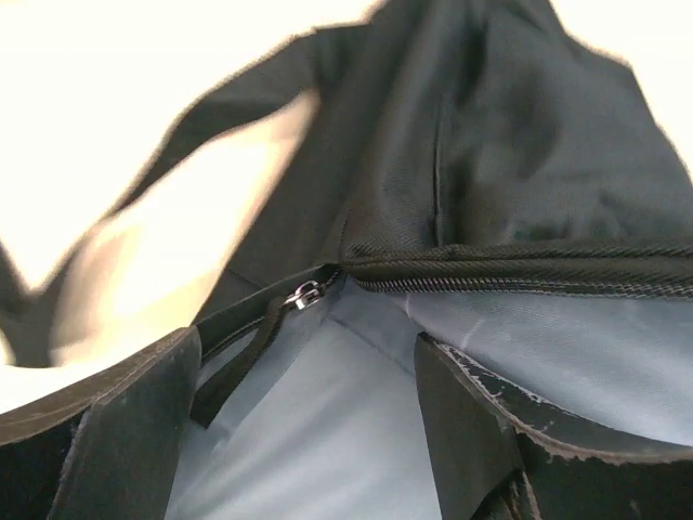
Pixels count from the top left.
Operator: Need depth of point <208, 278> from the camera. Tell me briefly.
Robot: 8.9 in or so.
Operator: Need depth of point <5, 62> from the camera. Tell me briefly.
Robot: 7.7 in or so.
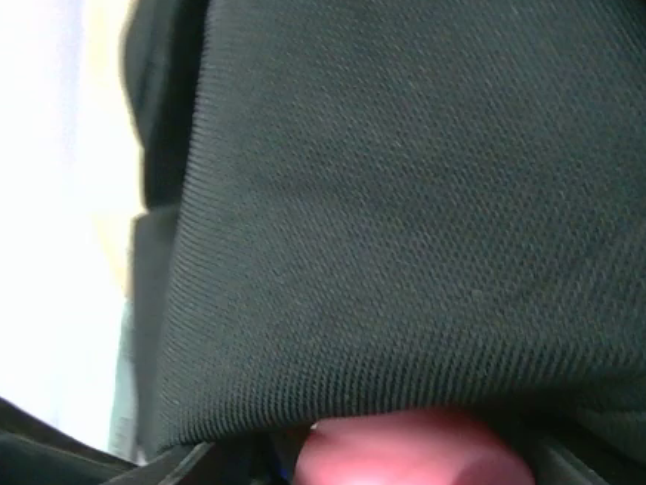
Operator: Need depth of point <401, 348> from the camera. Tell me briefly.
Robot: 3.7 in or so.
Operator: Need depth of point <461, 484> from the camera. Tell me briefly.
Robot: 3.6 in or so.
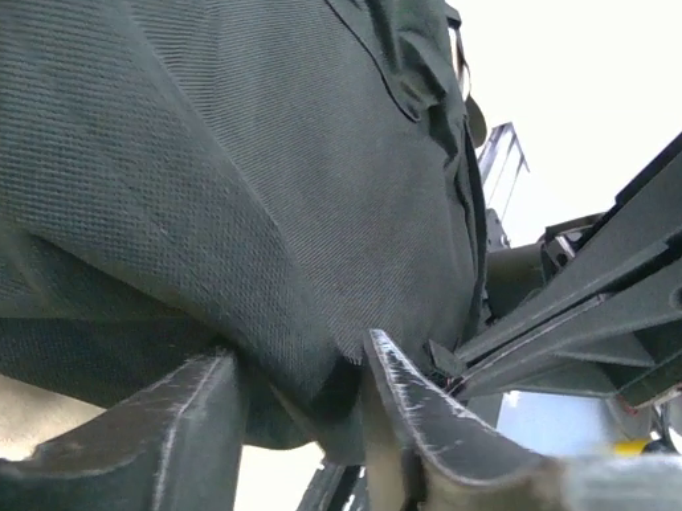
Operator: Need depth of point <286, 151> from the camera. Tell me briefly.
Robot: 8.5 in or so.
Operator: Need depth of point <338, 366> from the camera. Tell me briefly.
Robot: 5.9 in or so.
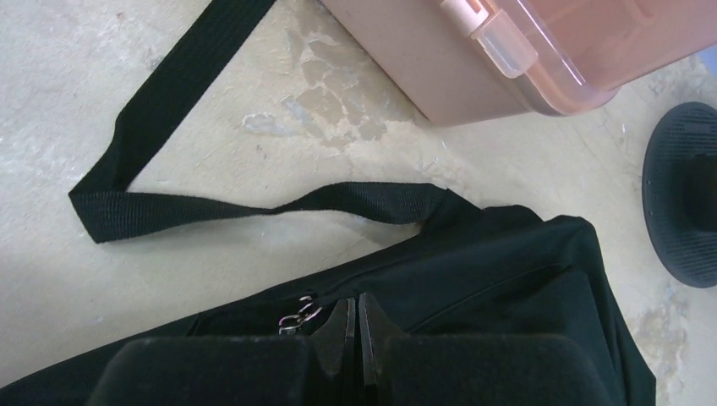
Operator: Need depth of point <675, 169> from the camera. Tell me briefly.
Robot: 14.0 in or so.
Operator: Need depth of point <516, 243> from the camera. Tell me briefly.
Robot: 9.2 in or so.
